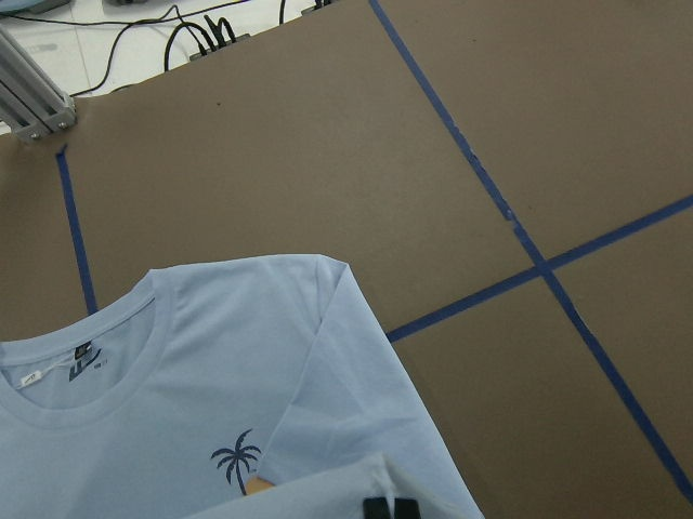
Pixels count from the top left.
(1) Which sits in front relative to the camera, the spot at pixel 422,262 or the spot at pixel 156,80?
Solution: The spot at pixel 422,262.
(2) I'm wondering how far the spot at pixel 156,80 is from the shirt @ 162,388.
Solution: 363 mm.
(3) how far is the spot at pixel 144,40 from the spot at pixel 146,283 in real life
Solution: 479 mm.
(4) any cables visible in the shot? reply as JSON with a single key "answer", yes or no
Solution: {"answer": "yes"}
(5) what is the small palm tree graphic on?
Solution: on the front of the shirt
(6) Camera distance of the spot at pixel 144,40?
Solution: 773 mm.
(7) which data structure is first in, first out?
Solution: a queue
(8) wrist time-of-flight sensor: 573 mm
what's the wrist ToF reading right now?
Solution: The wrist time-of-flight sensor reads 573 mm.
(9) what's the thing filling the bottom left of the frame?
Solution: It's a light-coloured T-shirt laid out flat.
